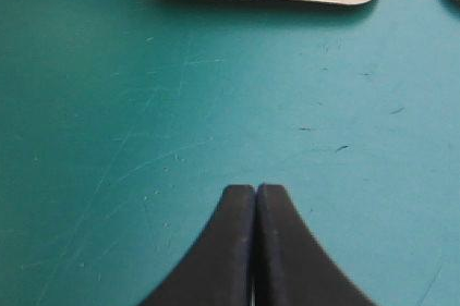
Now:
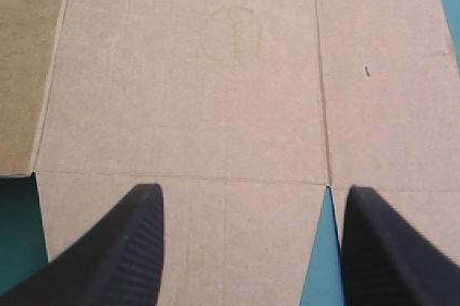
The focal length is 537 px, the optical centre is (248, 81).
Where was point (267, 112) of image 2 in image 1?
out of view
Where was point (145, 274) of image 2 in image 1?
on the gripper
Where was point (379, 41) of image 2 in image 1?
out of view
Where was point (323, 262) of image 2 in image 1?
out of view
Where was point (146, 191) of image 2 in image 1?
on the gripper
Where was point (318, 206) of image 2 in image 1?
out of view
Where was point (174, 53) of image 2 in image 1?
out of view
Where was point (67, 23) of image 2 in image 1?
out of view
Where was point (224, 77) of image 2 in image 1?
out of view
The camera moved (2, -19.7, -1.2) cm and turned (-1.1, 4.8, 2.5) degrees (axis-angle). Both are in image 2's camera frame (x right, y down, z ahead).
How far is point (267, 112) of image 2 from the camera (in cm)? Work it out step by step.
Same point in image 1: out of view, so can't triangulate
Depth by eye ≈ 37.0 cm
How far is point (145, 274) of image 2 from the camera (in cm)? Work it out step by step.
Same point in image 1: it moves with the camera, so can't triangulate
Depth by eye ≈ 10.3 cm
